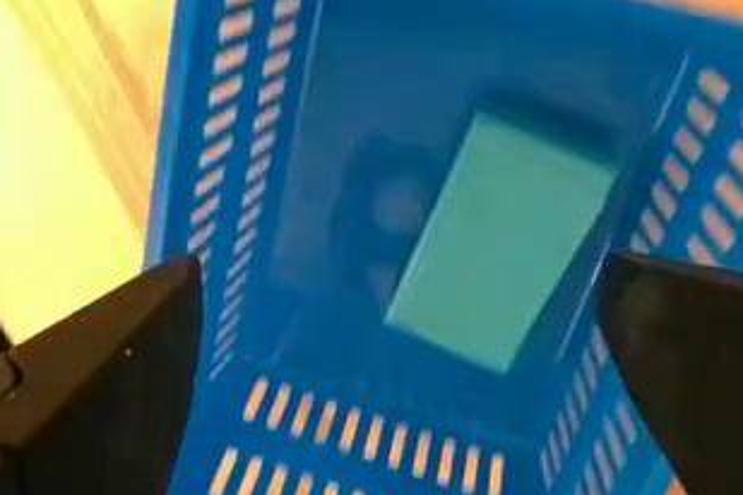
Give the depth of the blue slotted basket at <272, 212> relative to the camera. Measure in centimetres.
21.0 centimetres
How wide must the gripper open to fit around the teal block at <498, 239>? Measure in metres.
0.033 metres
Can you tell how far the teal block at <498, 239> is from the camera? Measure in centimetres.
18.2 centimetres
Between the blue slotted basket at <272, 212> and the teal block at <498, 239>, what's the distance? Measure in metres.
0.062 metres
